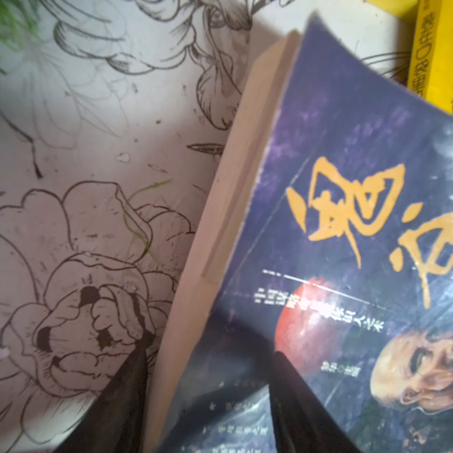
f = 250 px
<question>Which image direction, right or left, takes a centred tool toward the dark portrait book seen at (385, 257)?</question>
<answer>right</answer>
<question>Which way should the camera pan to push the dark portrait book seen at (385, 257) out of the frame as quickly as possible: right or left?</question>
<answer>left</answer>
